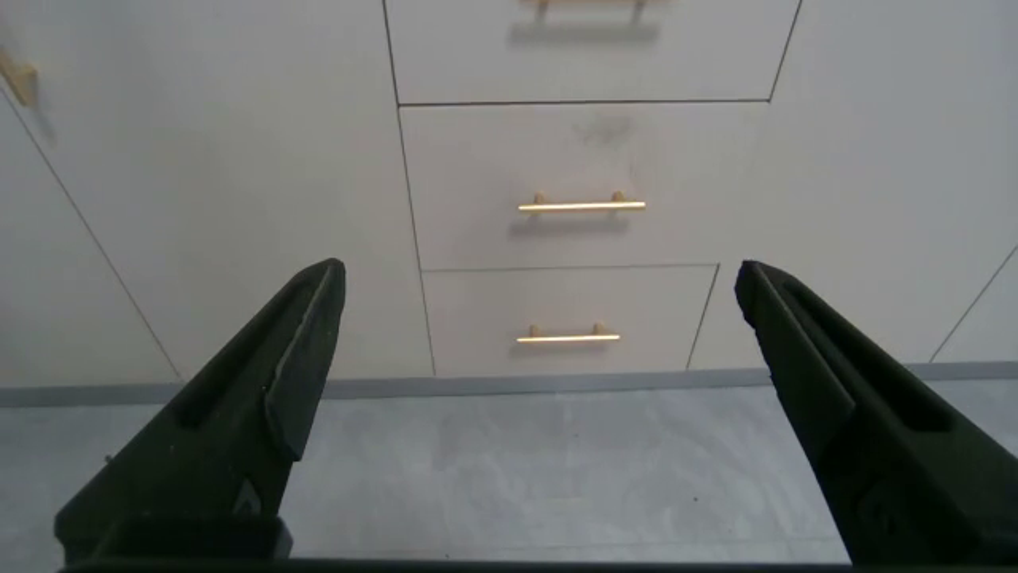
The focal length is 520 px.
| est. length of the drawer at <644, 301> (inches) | 17.2 |
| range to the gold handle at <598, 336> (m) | 0.841 |
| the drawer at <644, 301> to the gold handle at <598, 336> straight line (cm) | 9.4 |
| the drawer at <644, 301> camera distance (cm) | 80.8 |
